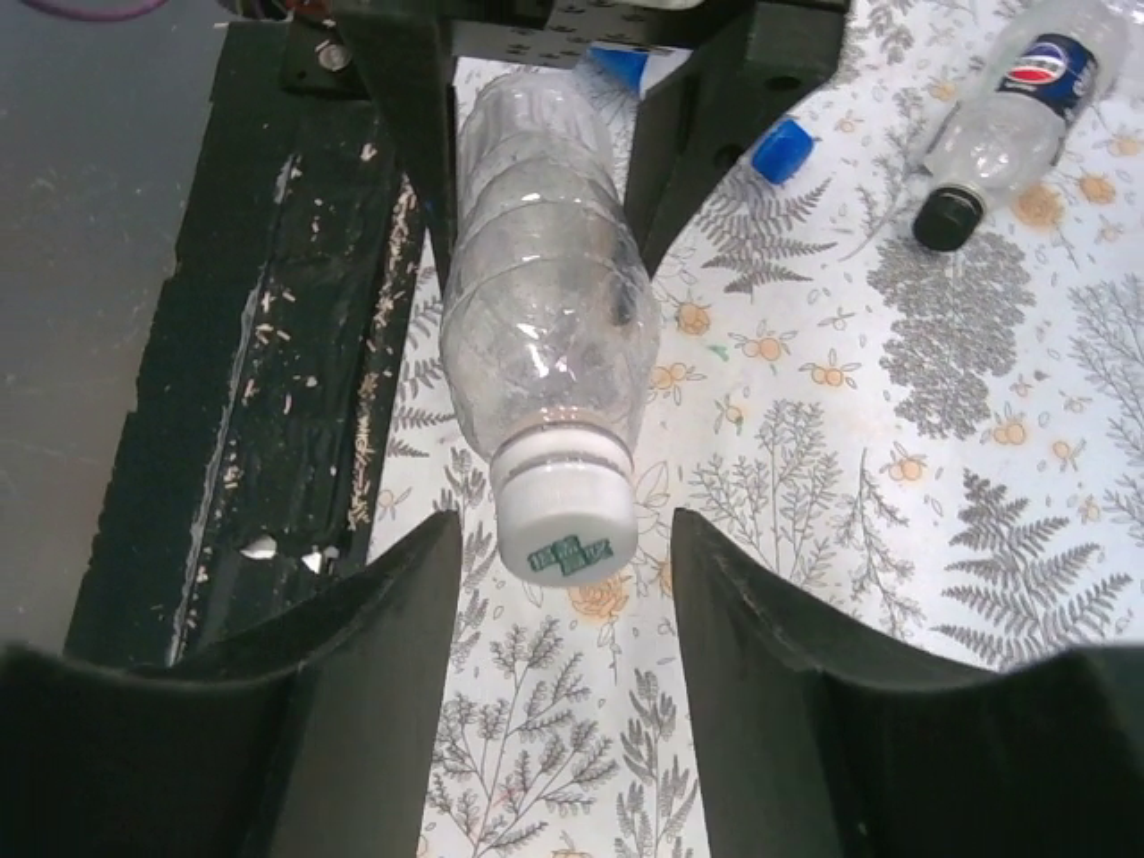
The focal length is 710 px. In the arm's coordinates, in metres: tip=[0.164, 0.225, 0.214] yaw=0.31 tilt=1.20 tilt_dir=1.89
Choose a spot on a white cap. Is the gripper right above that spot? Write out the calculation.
White cap: at (567, 515)
Spot straight below the gripper: (566, 527)
Gap right in the image: about 0.001 m
Gap up in the image: about 0.000 m
Image right, in the arm's axes = (cos(yaw), sin(yaw)) = (cos(0.31), sin(0.31)) = (0.952, 0.305)
Image up, in the arm's axes = (-sin(yaw), cos(yaw)) = (-0.305, 0.952)
Move = gap right * image right + gap up * image up = 0.001 * (0.952, 0.305) + 0.000 * (-0.305, 0.952) = (0.001, 0.000) m
Goal = tip + move = (0.164, 0.225) + (0.001, 0.000) = (0.165, 0.225) m
Length of the move = sqrt(0.001^2 + 0.000^2) = 0.001 m
Lined up (within 0.02 m)? 0.001 < 0.02, so yes
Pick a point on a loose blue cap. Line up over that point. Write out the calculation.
Loose blue cap: at (782, 151)
Spot straight below the gripper: (566, 527)
Gap right in the image: about 0.108 m
Gap up in the image: about 0.229 m
Image right, in the arm's axes = (cos(yaw), sin(yaw)) = (cos(0.31), sin(0.31)) = (0.952, 0.305)
Image up, in the arm's axes = (-sin(yaw), cos(yaw)) = (-0.305, 0.952)
Move = gap right * image right + gap up * image up = 0.108 * (0.952, 0.305) + 0.229 * (-0.305, 0.952) = (0.033, 0.251) m
Goal = tip + move = (0.164, 0.225) + (0.033, 0.251) = (0.197, 0.476) m
Length of the move = sqrt(0.033^2 + 0.251^2) = 0.253 m
Lined up before the move (within 0.02 m)? 0.253 >= 0.02, so no
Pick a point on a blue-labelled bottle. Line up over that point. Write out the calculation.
Blue-labelled bottle: at (1019, 99)
Spot straight below the gripper: (566, 527)
Gap right in the image: about 0.226 m
Gap up in the image: about 0.247 m
Image right, in the arm's axes = (cos(yaw), sin(yaw)) = (cos(0.31), sin(0.31)) = (0.952, 0.305)
Image up, in the arm's axes = (-sin(yaw), cos(yaw)) = (-0.305, 0.952)
Move = gap right * image right + gap up * image up = 0.226 * (0.952, 0.305) + 0.247 * (-0.305, 0.952) = (0.140, 0.304) m
Goal = tip + move = (0.164, 0.225) + (0.140, 0.304) = (0.304, 0.529) m
Length of the move = sqrt(0.140^2 + 0.304^2) = 0.335 m
Lined up before the move (within 0.02 m)? 0.335 >= 0.02, so no
